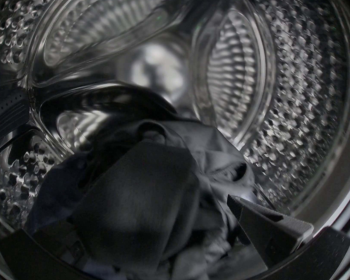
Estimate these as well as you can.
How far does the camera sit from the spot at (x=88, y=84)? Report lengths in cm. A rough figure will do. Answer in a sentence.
The z-distance from the camera to the spot at (x=88, y=84) is 12 centimeters.

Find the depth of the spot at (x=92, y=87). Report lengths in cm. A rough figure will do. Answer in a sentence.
Looking through the camera, the spot at (x=92, y=87) is about 12 centimeters away.

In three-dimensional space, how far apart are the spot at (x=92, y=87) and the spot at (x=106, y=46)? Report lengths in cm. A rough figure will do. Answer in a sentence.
The distance of the spot at (x=92, y=87) from the spot at (x=106, y=46) is about 6 centimeters.

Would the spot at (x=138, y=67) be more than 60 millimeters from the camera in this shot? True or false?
True

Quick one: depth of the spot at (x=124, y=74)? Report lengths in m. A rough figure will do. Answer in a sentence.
The spot at (x=124, y=74) has a depth from the camera of 0.13 meters.

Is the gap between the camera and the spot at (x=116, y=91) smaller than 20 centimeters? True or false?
True

